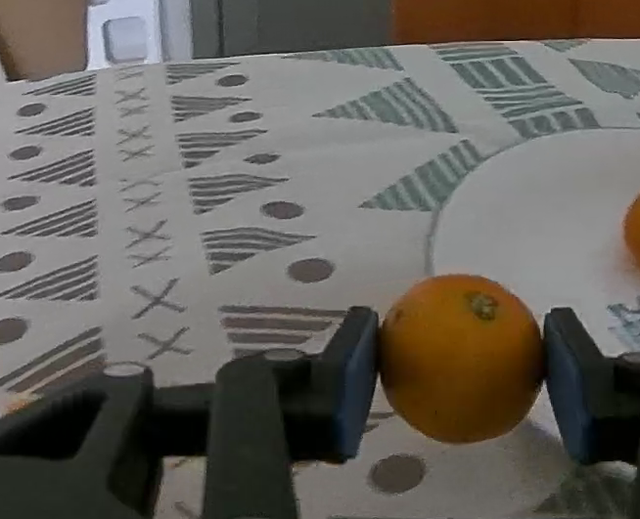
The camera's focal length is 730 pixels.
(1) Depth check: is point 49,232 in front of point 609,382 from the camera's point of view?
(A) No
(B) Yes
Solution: A
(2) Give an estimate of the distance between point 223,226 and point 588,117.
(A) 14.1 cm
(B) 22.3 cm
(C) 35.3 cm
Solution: B
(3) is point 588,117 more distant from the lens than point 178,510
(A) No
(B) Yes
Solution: B
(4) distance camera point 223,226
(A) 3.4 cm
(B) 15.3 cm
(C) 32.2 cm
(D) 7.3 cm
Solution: C
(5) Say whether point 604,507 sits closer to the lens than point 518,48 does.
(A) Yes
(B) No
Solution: A
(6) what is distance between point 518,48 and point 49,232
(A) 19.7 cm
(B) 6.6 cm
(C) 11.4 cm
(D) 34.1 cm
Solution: D
